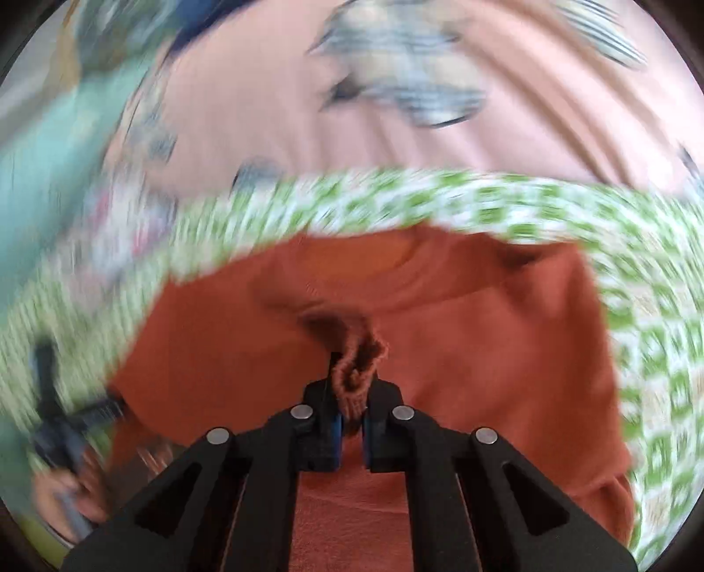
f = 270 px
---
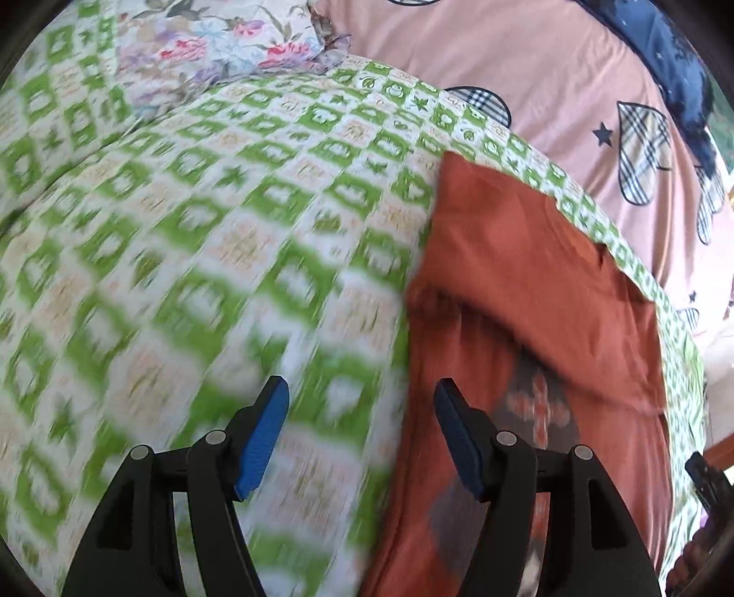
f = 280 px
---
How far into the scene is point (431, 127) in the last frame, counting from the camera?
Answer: ~30.4 cm.
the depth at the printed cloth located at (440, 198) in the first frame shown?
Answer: ~29.2 cm.
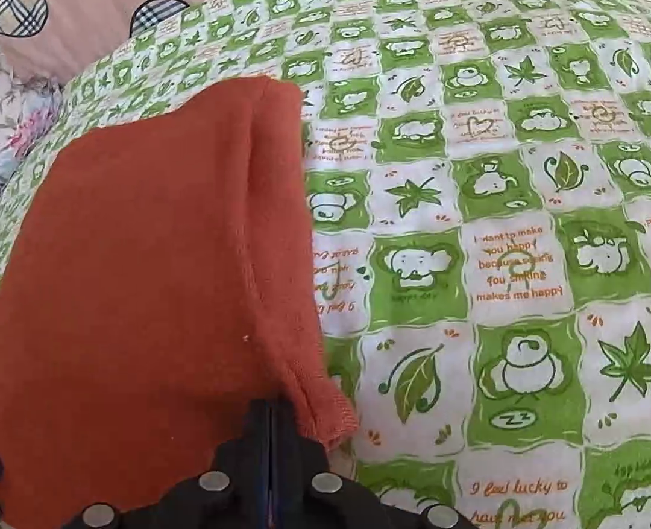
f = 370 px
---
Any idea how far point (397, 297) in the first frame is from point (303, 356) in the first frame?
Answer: ~9.8 cm.
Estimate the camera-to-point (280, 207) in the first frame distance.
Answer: ~38.3 cm.
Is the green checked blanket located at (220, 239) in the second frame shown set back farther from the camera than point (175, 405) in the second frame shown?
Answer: Yep.
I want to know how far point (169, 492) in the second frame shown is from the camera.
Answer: ~5.7 cm.
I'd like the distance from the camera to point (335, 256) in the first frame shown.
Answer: ~29.9 cm.
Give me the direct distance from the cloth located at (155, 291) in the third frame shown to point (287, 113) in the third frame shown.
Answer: ~11.4 cm.
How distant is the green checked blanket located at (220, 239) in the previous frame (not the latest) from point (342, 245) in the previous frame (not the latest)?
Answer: ~7.4 cm.
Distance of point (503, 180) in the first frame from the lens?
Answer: ~26.7 cm.
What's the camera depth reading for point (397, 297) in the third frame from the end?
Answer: ~24.2 cm.
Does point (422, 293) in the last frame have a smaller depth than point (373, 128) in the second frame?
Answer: Yep.
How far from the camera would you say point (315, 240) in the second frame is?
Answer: ~16.5 cm.
